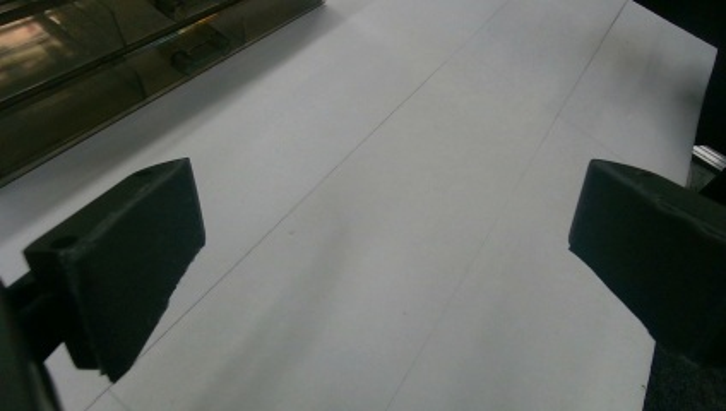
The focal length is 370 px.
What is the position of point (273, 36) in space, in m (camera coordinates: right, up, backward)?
(-0.060, 0.113, -0.249)

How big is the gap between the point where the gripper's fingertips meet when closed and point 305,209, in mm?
92

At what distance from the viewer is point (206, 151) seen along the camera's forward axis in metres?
0.20

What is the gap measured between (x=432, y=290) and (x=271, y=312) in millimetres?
80

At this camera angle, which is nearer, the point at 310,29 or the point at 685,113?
the point at 310,29

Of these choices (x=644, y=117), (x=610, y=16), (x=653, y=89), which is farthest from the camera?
(x=610, y=16)

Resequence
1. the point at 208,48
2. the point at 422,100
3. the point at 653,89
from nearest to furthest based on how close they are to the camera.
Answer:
1. the point at 208,48
2. the point at 422,100
3. the point at 653,89

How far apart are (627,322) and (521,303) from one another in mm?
67

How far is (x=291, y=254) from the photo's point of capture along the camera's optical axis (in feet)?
0.59

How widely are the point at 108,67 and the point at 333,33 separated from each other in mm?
147

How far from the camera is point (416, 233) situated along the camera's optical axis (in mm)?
203

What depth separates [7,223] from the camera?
15.7cm

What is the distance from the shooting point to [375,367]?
0.17 metres

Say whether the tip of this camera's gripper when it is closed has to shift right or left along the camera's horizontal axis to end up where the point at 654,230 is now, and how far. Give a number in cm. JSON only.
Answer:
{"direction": "right", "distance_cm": 4.9}

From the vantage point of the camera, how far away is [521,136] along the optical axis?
0.855 feet

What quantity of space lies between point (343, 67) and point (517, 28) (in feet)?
0.60

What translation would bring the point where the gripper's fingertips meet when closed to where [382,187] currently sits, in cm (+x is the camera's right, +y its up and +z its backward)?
(0.6, 0.6, -10.4)

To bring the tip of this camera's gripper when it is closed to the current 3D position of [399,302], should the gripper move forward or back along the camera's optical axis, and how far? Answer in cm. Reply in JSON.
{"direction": "forward", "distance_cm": 7.4}

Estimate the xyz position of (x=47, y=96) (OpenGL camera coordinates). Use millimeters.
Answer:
(-135, 47, -157)

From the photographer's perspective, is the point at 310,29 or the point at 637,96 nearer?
the point at 310,29

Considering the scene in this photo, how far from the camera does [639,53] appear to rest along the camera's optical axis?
1.164 ft

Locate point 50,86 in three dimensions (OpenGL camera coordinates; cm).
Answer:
(-13.2, 5.0, -15.5)

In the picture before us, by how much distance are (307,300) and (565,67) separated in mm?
294

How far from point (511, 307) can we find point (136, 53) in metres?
0.23

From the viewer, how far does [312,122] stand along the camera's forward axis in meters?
0.22

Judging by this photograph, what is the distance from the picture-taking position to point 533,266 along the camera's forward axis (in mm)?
211

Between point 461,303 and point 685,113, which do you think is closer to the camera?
point 461,303
